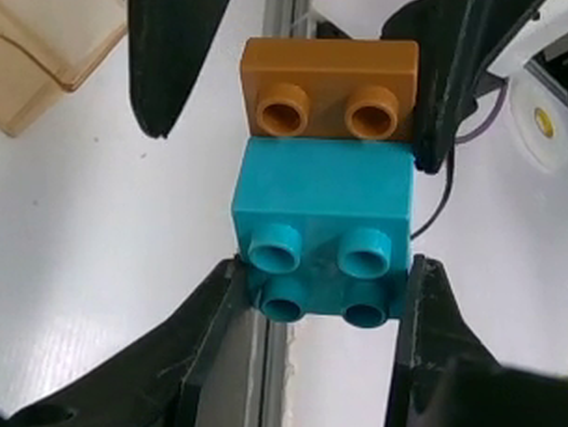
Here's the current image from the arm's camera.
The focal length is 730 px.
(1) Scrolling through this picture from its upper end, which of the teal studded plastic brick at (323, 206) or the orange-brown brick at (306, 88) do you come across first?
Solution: the orange-brown brick
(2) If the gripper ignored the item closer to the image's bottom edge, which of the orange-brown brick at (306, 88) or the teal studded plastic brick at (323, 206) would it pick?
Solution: the orange-brown brick
